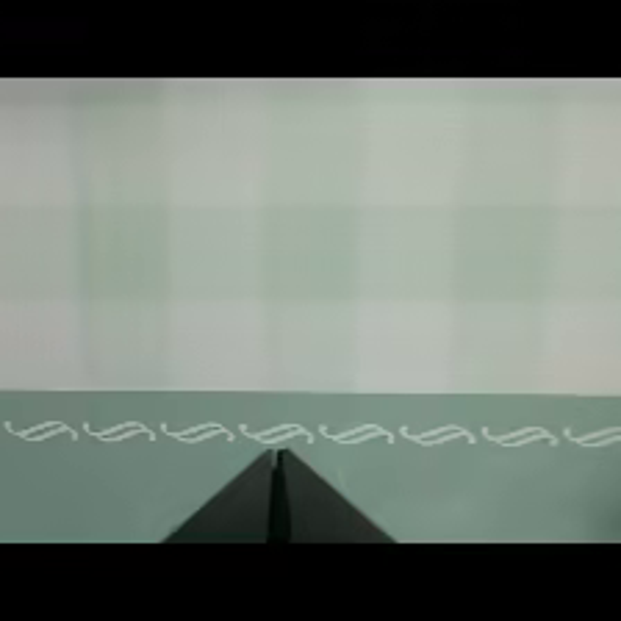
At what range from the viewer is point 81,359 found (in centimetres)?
29.1

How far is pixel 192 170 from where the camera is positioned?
0.896 ft

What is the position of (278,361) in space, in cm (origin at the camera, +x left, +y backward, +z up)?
(-0.4, -28.8, -0.8)

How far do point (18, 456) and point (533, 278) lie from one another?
248mm

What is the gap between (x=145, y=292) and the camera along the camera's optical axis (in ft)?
0.932

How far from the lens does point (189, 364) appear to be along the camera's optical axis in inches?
11.40

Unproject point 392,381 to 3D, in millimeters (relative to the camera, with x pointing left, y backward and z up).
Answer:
(-56, -288, -16)

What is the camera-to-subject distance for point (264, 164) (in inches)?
10.69

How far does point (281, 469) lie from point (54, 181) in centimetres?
17.4

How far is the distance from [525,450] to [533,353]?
4.6 centimetres

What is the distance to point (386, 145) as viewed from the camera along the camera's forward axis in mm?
268

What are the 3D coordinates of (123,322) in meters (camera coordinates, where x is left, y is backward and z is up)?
(0.066, -0.287, 0.010)

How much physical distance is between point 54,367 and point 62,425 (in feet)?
0.092

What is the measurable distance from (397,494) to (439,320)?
83 mm

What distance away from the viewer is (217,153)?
0.271 metres

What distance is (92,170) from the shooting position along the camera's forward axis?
0.275 m

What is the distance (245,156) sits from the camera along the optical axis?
271 mm

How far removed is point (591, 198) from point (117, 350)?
214 mm
